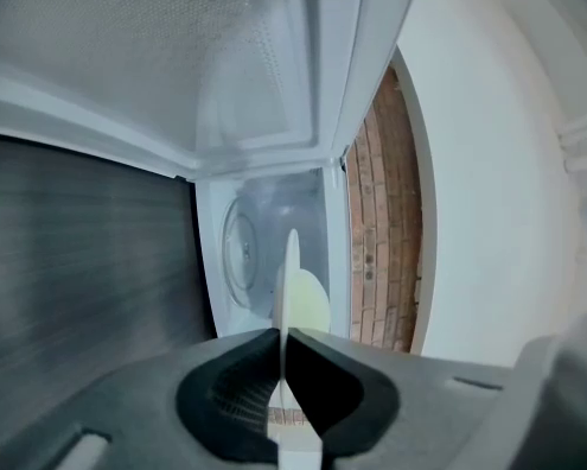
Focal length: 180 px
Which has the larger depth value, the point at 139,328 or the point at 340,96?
The farther one is the point at 139,328.
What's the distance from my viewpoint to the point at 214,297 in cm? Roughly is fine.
Roughly 28 cm.
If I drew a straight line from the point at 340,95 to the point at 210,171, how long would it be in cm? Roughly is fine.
I'd say 20 cm.
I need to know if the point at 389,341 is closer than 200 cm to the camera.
yes
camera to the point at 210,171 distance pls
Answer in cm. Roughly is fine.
It's roughly 24 cm from the lens.
